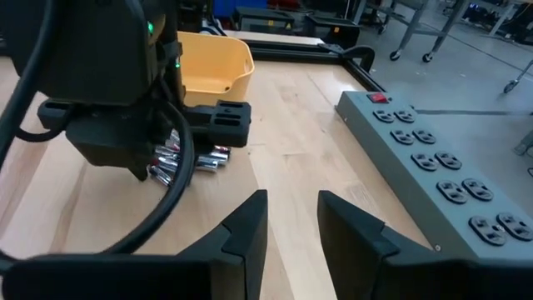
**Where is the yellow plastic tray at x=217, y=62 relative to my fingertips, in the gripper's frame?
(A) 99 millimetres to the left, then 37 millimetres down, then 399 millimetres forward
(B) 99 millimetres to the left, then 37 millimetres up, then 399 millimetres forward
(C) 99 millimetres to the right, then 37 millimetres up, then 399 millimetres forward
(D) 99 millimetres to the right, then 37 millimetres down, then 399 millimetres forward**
(B) 99 millimetres to the left, then 37 millimetres up, then 399 millimetres forward

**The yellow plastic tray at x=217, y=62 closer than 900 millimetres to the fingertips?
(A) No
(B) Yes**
(B) Yes

